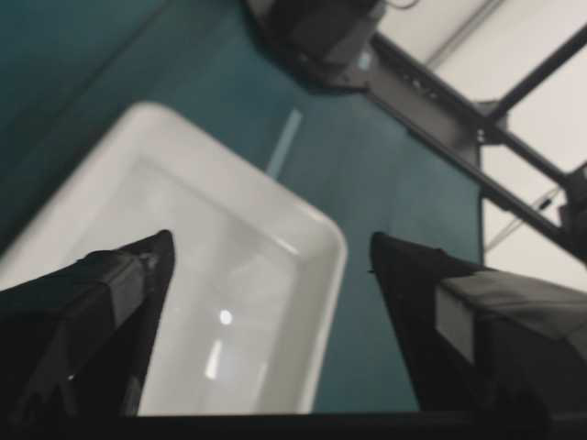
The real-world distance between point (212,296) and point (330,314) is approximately 0.097 meters.
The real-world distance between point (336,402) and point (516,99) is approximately 0.630 meters.
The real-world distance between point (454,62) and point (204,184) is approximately 1.055 meters.
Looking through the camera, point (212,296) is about 0.470 meters away.
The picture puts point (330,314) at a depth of 0.473 meters.
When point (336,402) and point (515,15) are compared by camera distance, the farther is point (515,15).
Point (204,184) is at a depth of 0.528 meters.
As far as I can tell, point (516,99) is 0.904 meters from the camera.
